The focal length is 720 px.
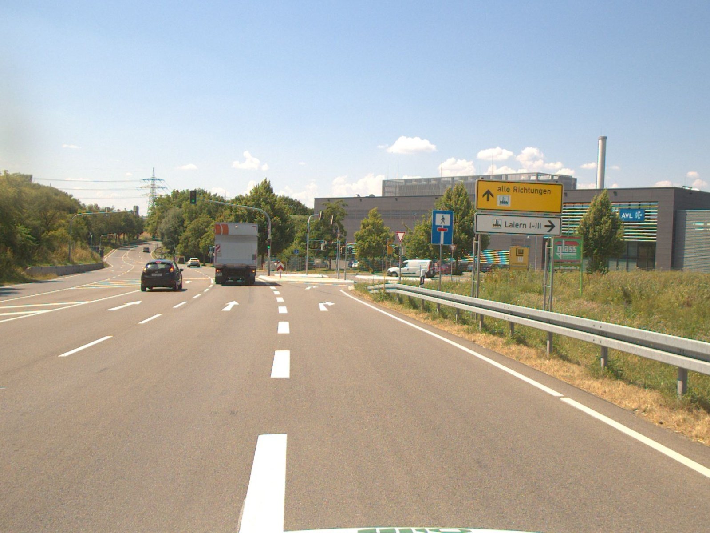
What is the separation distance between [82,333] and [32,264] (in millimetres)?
48929

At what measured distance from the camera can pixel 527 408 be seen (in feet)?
25.1

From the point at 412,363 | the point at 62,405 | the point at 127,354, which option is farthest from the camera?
the point at 127,354

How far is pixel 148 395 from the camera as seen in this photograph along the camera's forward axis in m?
8.26

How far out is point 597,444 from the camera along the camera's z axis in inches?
240

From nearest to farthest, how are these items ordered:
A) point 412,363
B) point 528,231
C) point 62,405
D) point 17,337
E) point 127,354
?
1. point 62,405
2. point 412,363
3. point 127,354
4. point 17,337
5. point 528,231

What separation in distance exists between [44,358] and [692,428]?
30.6 ft

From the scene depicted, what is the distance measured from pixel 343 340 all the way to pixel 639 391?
690cm

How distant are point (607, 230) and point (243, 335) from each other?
203ft

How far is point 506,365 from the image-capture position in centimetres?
1080

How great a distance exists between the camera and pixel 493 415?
7.24 m

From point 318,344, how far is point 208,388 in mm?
4721

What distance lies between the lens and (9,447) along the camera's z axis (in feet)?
19.7

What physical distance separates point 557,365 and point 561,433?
4365 millimetres

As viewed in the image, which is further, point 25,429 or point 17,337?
point 17,337

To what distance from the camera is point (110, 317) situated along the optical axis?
19347mm

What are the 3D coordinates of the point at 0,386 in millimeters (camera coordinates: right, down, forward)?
(-4346, 1402, 8926)

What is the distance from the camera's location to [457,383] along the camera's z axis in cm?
918

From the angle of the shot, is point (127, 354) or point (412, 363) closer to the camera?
point (412, 363)

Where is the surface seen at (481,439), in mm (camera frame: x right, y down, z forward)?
(1108, 1435, 6240)

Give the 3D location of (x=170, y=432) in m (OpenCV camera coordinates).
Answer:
(-1.66, 1.42, 6.52)

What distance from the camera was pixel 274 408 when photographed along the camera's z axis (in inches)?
296

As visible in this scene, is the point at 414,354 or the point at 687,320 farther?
the point at 687,320
